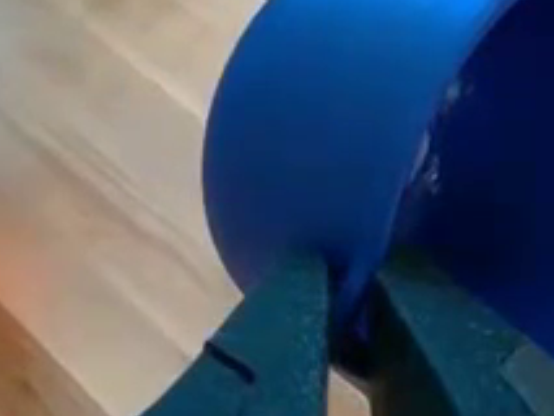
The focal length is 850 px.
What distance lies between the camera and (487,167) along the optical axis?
16.6 centimetres

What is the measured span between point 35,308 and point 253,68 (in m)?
0.327

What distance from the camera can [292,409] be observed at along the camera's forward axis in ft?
0.214

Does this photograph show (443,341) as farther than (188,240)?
No

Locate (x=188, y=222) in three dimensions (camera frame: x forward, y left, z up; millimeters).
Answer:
(422, 44, -6)

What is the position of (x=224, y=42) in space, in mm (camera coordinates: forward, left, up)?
(452, 28, 90)

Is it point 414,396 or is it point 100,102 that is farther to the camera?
point 100,102

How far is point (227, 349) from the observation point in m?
0.076

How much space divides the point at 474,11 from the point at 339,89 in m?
0.019

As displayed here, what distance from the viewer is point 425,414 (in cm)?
7.2

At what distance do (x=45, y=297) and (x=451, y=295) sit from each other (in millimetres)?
357

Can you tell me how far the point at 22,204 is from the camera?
1.434 ft

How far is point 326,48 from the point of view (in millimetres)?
110

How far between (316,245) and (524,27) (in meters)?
0.071

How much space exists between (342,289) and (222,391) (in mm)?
32

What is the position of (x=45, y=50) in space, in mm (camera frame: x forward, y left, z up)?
(466, 130, 89)

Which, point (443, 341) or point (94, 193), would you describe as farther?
point (94, 193)

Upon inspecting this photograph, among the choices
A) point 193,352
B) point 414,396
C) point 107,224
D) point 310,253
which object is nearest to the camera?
point 414,396

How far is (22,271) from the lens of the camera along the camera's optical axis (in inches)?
16.72

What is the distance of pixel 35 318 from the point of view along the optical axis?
1.363ft

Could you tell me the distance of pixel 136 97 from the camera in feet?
1.470

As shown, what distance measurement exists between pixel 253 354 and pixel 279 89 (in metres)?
0.049

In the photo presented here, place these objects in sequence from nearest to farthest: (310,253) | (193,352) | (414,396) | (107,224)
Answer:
1. (414,396)
2. (310,253)
3. (193,352)
4. (107,224)
